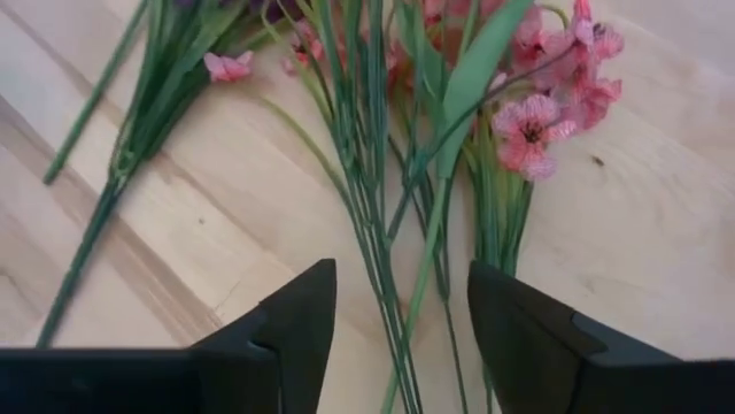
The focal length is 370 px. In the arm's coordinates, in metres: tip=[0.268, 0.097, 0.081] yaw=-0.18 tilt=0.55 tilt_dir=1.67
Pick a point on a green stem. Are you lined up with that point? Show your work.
Green stem: pixel (123, 47)
Spot straight below the gripper: (416, 271)
Error right in the image: about -0.196 m
Error up in the image: about 0.148 m
Image right, in the arm's axes = (cos(yaw), sin(yaw)) = (cos(-0.18), sin(-0.18)) = (0.984, -0.179)
Image up, in the arm's axes = (-sin(yaw), cos(yaw)) = (0.179, 0.984)
Move = error right * image right + error up * image up = -0.196 * (0.984, -0.179) + 0.148 * (0.179, 0.984) = (-0.166, 0.181) m
Goal = tip + move = (0.268, 0.097) + (-0.166, 0.181) = (0.102, 0.278) m
Distance to move = sqrt((-0.166)^2 + 0.181^2) = 0.246 m
Lined up (within 0.02 m)? 0.246 >= 0.02, so no
